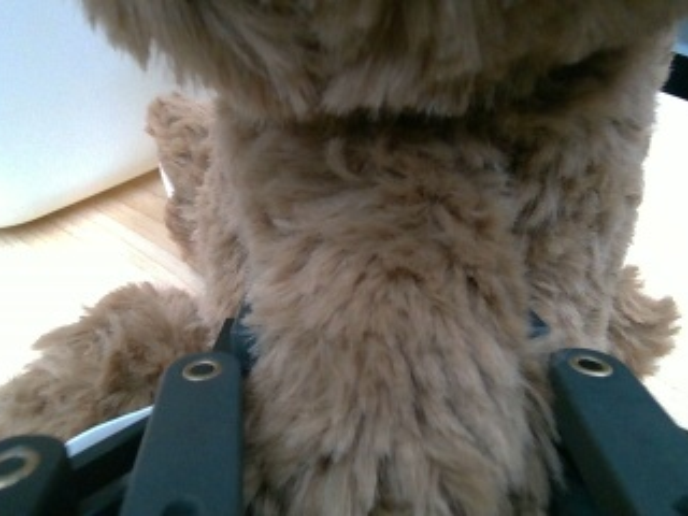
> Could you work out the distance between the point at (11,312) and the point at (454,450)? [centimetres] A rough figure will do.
Roughly 19 cm in a straight line.
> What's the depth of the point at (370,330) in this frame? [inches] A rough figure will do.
3 in or so.
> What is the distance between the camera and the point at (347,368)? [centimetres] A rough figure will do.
That's 7 cm.
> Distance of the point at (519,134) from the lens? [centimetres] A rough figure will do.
About 8 cm.
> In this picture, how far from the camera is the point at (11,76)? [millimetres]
Depth: 144 mm.
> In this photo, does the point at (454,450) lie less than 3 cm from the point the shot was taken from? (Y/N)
N.
